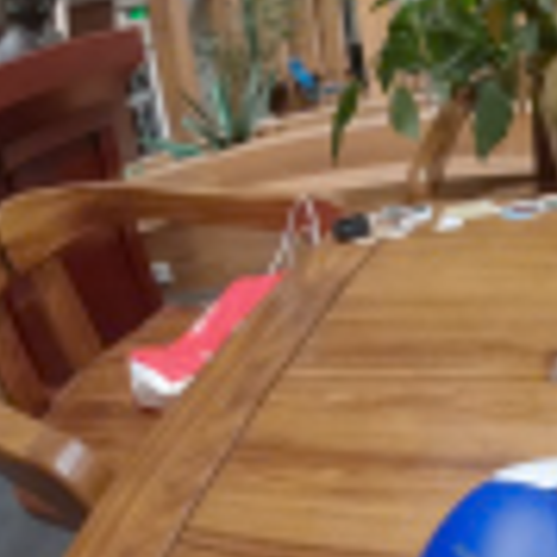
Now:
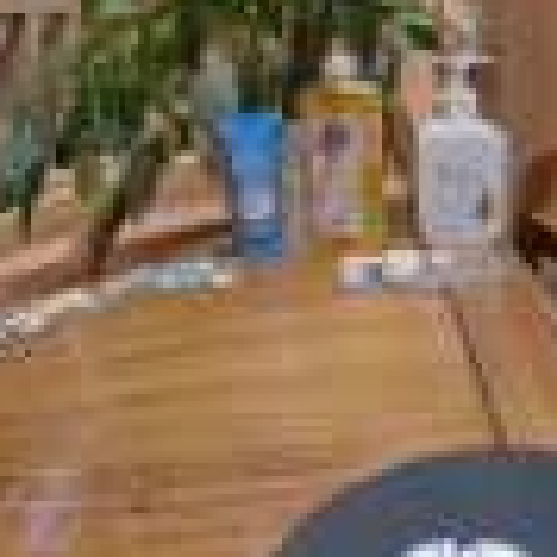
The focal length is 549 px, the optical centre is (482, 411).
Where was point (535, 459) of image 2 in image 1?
out of view
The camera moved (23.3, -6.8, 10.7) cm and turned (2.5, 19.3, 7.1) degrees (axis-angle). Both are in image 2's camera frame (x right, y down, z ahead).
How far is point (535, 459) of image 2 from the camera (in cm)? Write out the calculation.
Match in image 1: out of view, so can't triangulate
Depth ≈ 28.2 cm
